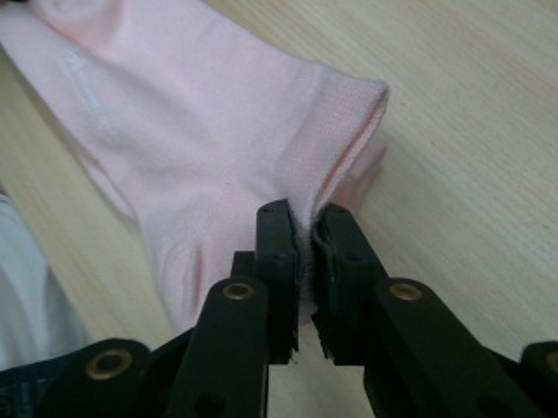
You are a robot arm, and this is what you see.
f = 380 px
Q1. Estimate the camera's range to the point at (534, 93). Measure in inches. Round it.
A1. roughly 5 inches

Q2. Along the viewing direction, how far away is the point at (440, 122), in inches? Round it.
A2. roughly 5 inches

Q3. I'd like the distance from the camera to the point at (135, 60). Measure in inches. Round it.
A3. roughly 6 inches

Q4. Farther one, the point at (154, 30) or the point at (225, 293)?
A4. the point at (154, 30)

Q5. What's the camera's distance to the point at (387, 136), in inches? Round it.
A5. roughly 6 inches

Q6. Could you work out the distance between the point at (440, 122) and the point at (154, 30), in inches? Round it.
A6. roughly 5 inches

